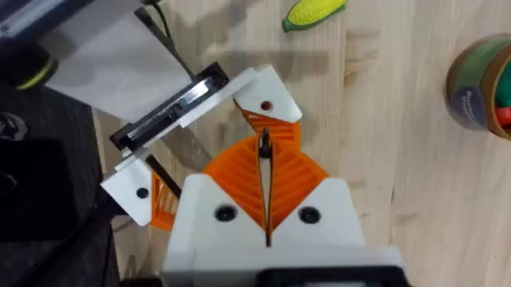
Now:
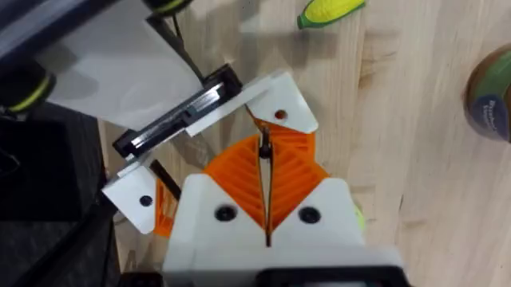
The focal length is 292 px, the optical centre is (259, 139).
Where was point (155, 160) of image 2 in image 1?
[150, 155]
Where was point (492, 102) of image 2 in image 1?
[469, 93]
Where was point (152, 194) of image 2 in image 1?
[149, 187]
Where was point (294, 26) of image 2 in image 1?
[279, 31]
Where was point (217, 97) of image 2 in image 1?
[206, 90]
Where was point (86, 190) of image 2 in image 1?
[84, 206]
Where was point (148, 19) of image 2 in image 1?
[136, 12]
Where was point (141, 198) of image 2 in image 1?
[138, 191]
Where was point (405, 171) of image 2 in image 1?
[394, 165]
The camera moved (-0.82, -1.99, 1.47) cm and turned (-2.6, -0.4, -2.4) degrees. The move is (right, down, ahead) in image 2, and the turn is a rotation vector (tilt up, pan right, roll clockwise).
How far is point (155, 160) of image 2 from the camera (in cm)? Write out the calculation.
In image 1: (150, 155)
Lens distortion: small
Corrected for the turn = (150, 155) rotated by (2.6, 0.4, 2.4) degrees = (152, 137)
Disparity in y = 137 − 160 = -23 px
Pixels from centre = 137 − 139 = -2 px
Depth = (focal length × move down − pixels from centre × move ahead) ÷ disparity = (292 × (-1.99) − (-2) × 1.47) ÷ (-23) = (-581.08 − (-2.94)) ÷ (-23) = -578.14 ÷ (-23) = 25.1 cm
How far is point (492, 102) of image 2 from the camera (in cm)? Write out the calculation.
In image 1: (469, 93)
Lens distortion: small
Corrected for the turn = (469, 93) rotated by (2.6, 0.4, 2.4) degrees = (476, 88)
Disparity in x = 476 − 492 = -16 px
Pixels from centre = 476 − 259 = 217 px
Depth = (focal length × move right − pixels from centre × move ahead) ÷ disparity = (292 × (-0.82) − 217 × 1.47) ÷ (-16) = (-239.44 − 318.99) ÷ (-16) = -558.43 ÷ (-16) = 34.9 cm
